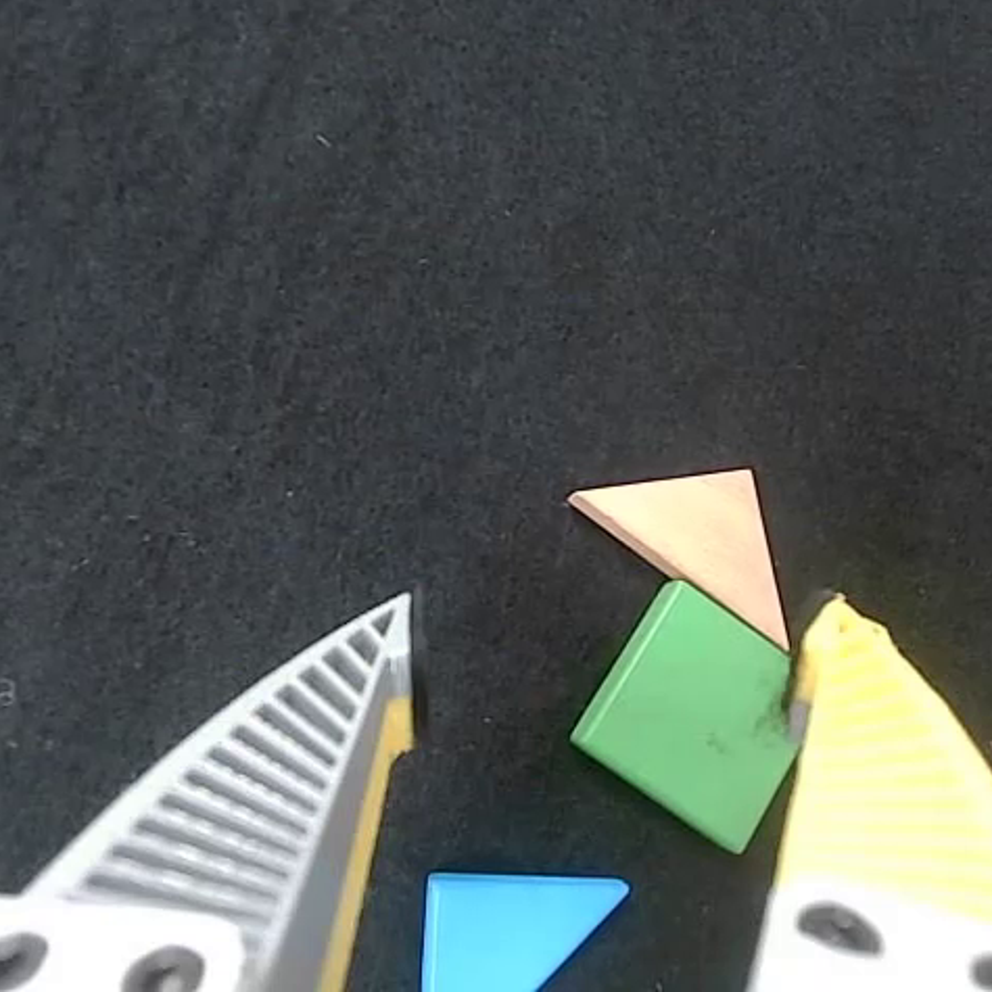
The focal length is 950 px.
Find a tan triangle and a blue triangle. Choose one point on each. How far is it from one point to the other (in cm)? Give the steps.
Tan triangle: at (694, 537), depth: about 17.8 cm
Blue triangle: at (508, 924), depth: about 15.9 cm
Offset across the image: about 7.3 cm
Depth offset = 17.8 - 15.9 = 1.9 cm
Straight-line distance = sqrt(offset across the image^2 + depth offset^2) = sqrt(7.3^2 + 1.9^2) = 7.5 cm
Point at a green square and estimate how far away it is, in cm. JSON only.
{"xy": [690, 717], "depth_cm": 16.7}
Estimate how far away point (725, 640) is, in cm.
17.0
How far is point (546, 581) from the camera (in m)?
0.175
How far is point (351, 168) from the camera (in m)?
0.183
